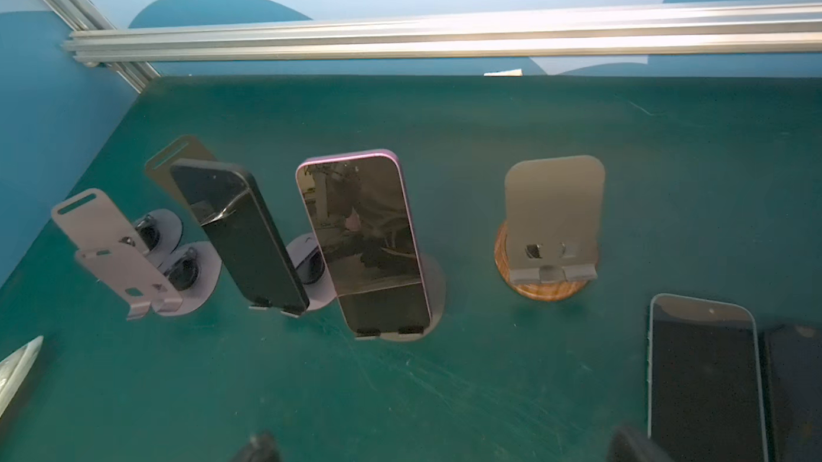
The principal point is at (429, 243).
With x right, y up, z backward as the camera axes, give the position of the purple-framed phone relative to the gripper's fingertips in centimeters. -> -5.4, 7.1, -16.8
